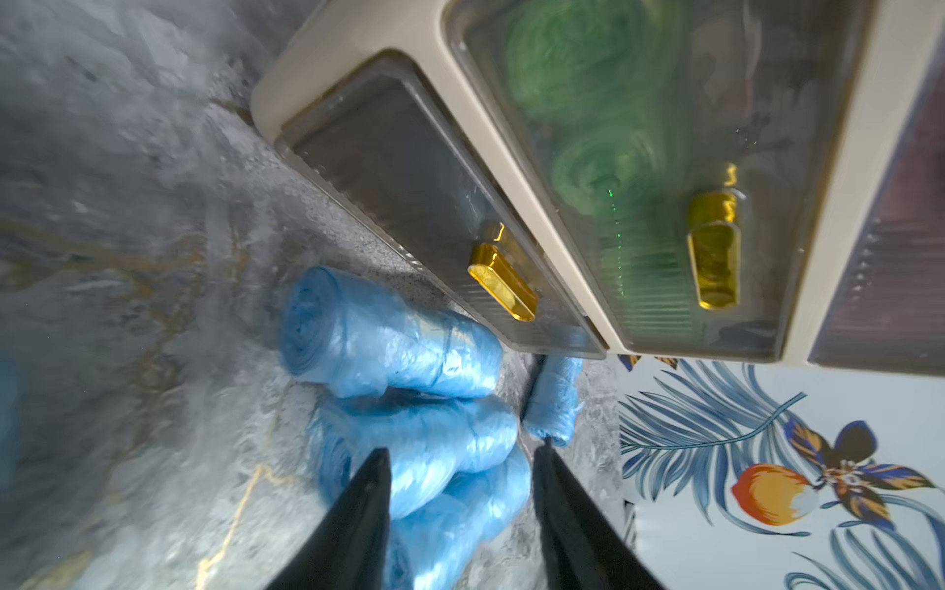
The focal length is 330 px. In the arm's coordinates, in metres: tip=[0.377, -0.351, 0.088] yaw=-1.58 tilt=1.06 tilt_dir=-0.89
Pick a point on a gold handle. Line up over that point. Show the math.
Gold handle: pixel (713, 236)
Spot straight below the gripper: (371, 438)
Gap right in the picture ≈ 0.035 m
Gap up in the picture ≈ 0.062 m
Picture right, in the arm's axes = (cos(yaw), sin(yaw)) = (cos(-1.58), sin(-1.58)) = (-0.009, -1.000)
Picture up, in the arm's axes = (-sin(yaw), cos(yaw)) = (1.000, -0.009)
Move = gap right × picture right + gap up × picture up = 0.035 × (-0.009, -1.000) + 0.062 × (1.000, -0.009) = (0.062, -0.036) m
New position = tip + move = (0.377, -0.351) + (0.062, -0.036) = (0.439, -0.387) m
Distance to move = √(0.062² + (-0.036)²) = 0.072 m
Lined up already (within 0.02 m)? 0.072 ≥ 0.02, so no
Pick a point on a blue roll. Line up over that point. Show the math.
Blue roll: pixel (362, 342)
Spot straight below the gripper: (371, 438)
Gap right in the picture ≈ -0.010 m
Gap up in the picture ≈ 0.033 m
Picture right, in the arm's axes = (cos(yaw), sin(yaw)) = (cos(-1.58), sin(-1.58)) = (-0.009, -1.000)
Picture up, in the arm's axes = (-sin(yaw), cos(yaw)) = (1.000, -0.009)
Move = gap right × picture right + gap up × picture up = -0.010 × (-0.009, -1.000) + 0.033 × (1.000, -0.009) = (0.033, 0.010) m
New position = tip + move = (0.377, -0.351) + (0.033, 0.010) = (0.410, -0.341) m
Distance to move = √(0.033² + 0.010²) = 0.034 m
Lined up already (within 0.02 m)? 0.034 ≥ 0.02, so no
